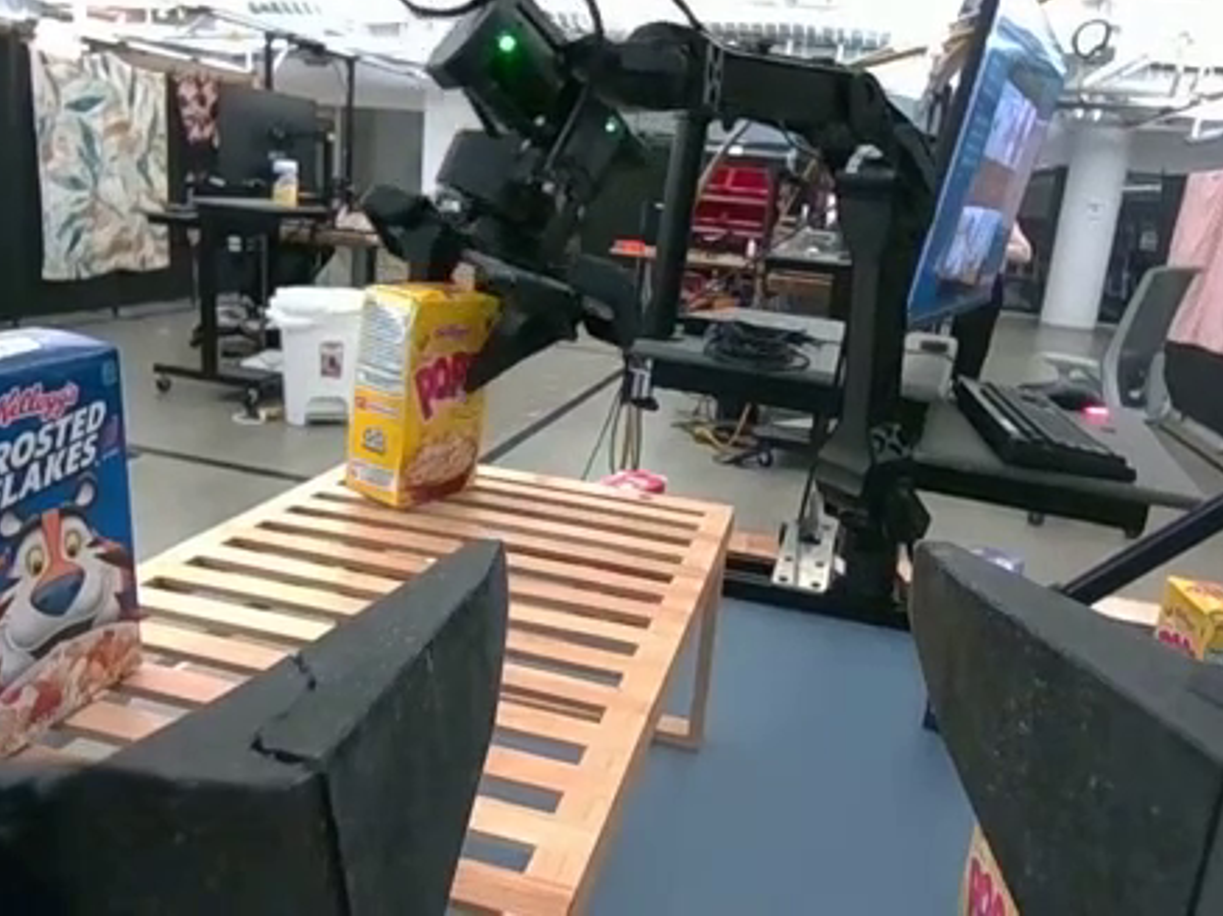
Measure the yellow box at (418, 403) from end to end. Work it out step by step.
Actual span ≈ 12.9 cm
Edges: (406, 508), (433, 286)
Span in the image = √((433 − 406)² + (508 − 286)²) = 224 px
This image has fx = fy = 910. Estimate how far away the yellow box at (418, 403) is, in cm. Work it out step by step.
Depth = focal length × actual span / span in the image = 910 × 12.9 / 224 = 52.4 cm
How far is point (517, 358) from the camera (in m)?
0.55
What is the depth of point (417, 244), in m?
0.55
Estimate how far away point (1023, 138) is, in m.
1.31
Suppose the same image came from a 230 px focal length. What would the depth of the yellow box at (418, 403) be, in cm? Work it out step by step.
Depth = focal length × actual span / span in the image = 230 × 12.9 / 224 = 13.2 cm
